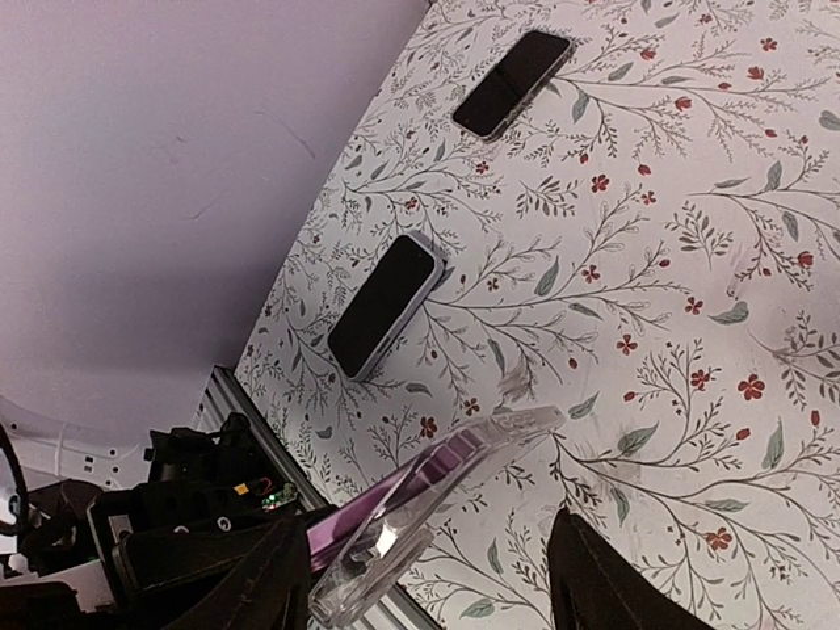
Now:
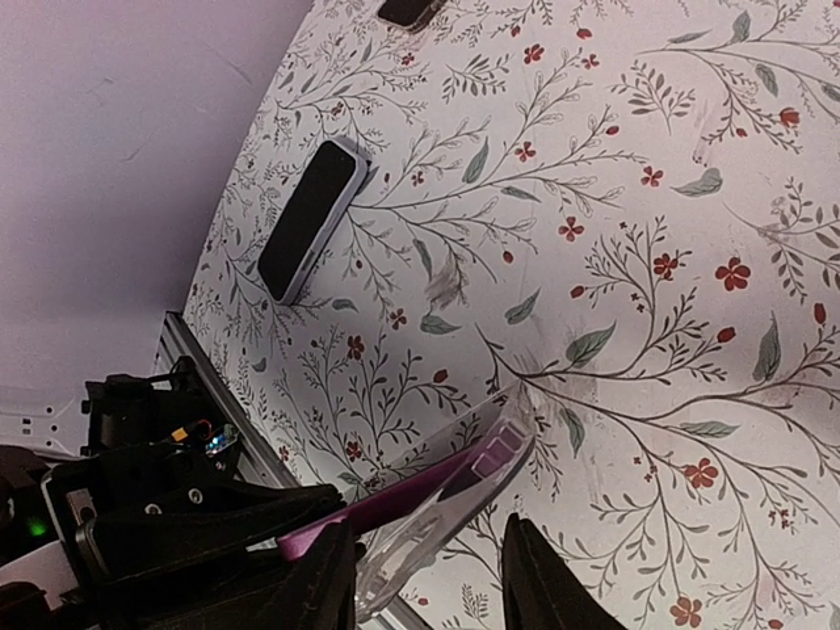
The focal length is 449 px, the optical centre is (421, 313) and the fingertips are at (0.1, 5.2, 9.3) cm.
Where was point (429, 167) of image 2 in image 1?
[504, 275]
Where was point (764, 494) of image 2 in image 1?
[766, 554]
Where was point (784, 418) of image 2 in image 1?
[784, 496]
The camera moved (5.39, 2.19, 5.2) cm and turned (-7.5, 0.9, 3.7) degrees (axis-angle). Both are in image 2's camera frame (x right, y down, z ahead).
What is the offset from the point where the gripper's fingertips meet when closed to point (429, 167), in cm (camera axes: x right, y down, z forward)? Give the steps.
Match in image 1: (504, 275)
Lens distortion: small
With the camera's turn undone = (504, 275) rotated by (7.5, -0.9, -3.7) degrees = (494, 210)
Parallax in x = 494 - 429 = 65 px
Pixels from centre = 494 - 421 = 73 px
Depth = (focal length * move right - pixels from centre * move ahead) / parallax = (449 * 5.39 - 73 * 5.2) / 65 = (2420.11 - 379.6) / 65 = 2040.51 / 65 = 31.4 cm
Right of the camera ≈ 0.6 cm
Down from the camera ≈ -10.6 cm
From the fingertips = (right, down, depth) - fingertips = (0.6, -10.6, 31.4) - (0.1, 5.2, 9.3) = (0.5, -15.8, 22.1) cm
Is that point where the fingertips would close? no
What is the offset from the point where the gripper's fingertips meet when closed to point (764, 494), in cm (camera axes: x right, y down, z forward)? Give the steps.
Match in image 1: (766, 554)
Lens distortion: too large to triangulate
Depth by eye ≈ 15.2 cm
Right of the camera ≈ 15.7 cm
Down from the camera ≈ 8.3 cm
From the fingertips = (right, down, depth) - fingertips = (15.7, 8.3, 15.2) - (0.1, 5.2, 9.3) = (15.6, 3.1, 5.9) cm
Is that point where the fingertips would close? no
